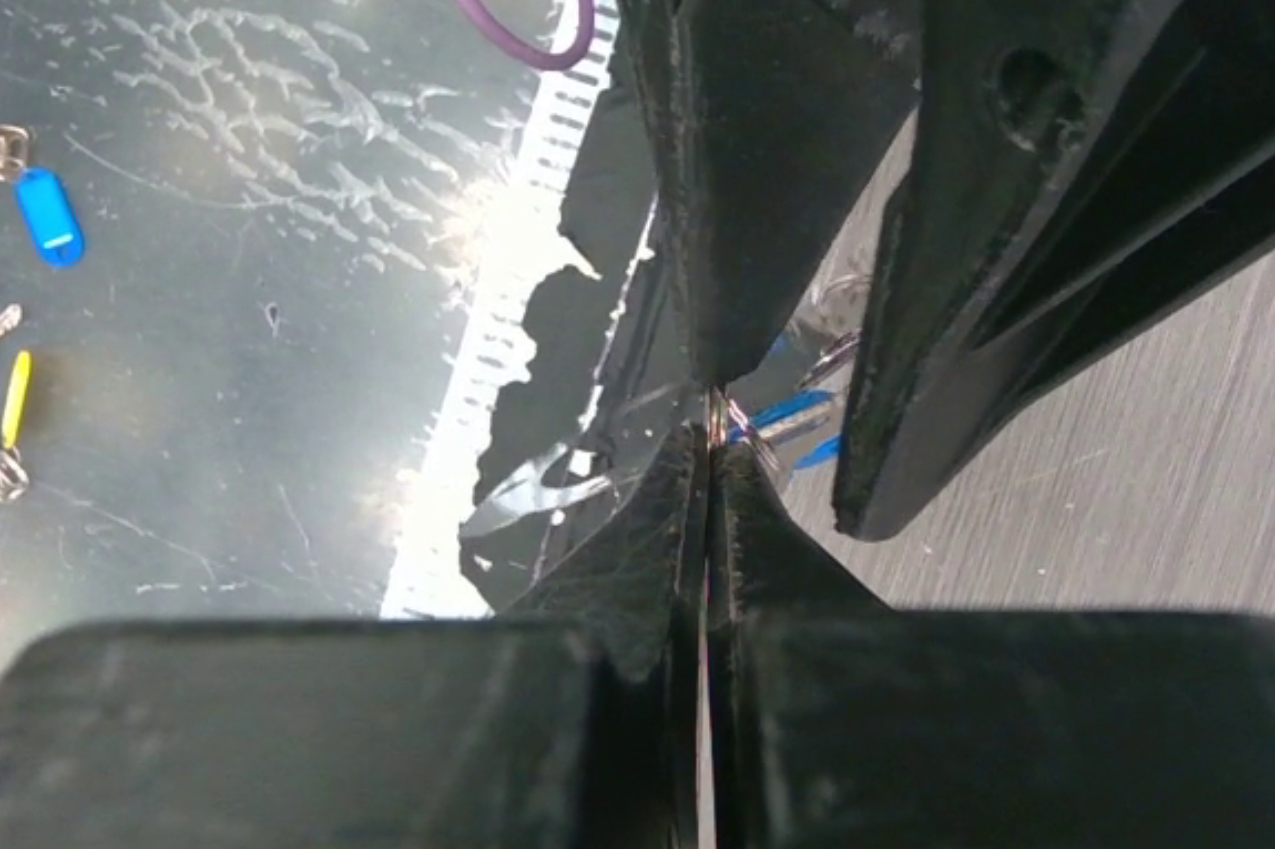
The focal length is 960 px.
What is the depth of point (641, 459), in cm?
46.8
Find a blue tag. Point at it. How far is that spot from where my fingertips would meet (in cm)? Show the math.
Where the fingertips would meet: at (709, 456), depth ≈ 14.9 cm
Blue tag: at (52, 222), depth ≈ 46.6 cm
Ahead = object depth - fingertip depth = 46.6 - 14.9 = 31.7 cm
Right of the fingertips ≈ -32.9 cm
Down from the fingertips ≈ -7.5 cm
Straight-line distance = √(ahead² + right² + down²) = √(31.7² + (-32.9)² + (-7.5)²) = 46.3 cm
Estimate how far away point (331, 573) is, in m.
0.48
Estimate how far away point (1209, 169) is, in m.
0.10
